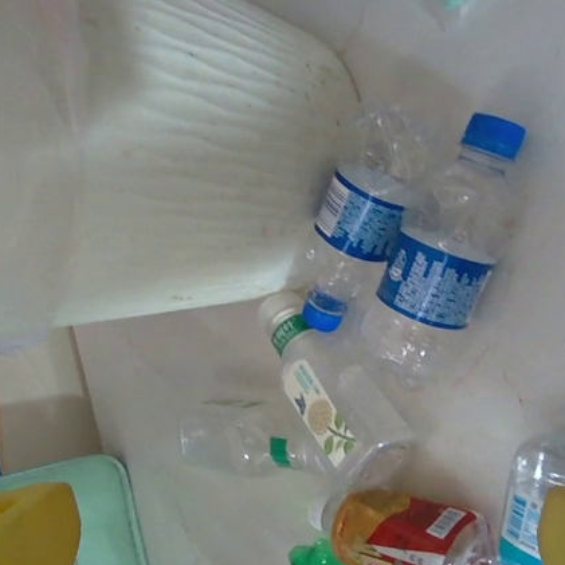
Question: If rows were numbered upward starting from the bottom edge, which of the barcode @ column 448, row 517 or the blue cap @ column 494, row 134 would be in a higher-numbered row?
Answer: the blue cap

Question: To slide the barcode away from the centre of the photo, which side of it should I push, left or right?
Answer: left

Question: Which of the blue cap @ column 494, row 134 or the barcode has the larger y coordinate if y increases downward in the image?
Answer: the barcode

